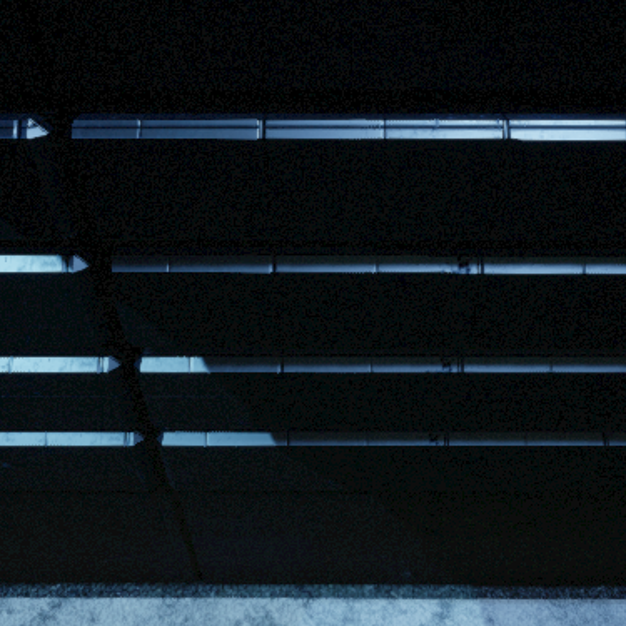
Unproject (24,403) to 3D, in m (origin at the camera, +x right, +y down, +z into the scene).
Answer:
(-2.52, 0.81, 4.75)

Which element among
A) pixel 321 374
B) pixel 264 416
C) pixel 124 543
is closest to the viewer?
pixel 321 374

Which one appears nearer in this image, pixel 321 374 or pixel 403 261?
pixel 403 261

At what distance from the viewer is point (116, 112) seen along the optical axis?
3.56 metres

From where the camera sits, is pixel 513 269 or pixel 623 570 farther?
pixel 623 570

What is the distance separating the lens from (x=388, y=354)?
14.6ft

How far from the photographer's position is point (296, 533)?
616cm

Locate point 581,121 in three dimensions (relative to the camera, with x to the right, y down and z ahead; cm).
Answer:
(166, -117, 330)

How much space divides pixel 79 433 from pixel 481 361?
3.74 metres

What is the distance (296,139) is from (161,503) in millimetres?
4365

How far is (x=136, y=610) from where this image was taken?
6.69 meters

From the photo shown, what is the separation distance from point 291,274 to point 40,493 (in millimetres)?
4085

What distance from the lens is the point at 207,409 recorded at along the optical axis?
4724 mm

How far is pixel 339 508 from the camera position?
586cm

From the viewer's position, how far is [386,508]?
583 cm

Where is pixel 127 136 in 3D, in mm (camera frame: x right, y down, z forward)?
(-1128, -1072, 3403)

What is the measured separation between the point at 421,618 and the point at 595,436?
339 cm

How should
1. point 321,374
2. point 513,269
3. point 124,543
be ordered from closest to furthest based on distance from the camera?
point 513,269
point 321,374
point 124,543

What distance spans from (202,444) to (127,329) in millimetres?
1400

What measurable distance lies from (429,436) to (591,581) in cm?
386

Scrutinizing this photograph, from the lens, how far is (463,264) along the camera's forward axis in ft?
12.6

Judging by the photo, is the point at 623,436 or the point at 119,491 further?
the point at 119,491

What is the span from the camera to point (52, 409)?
479cm
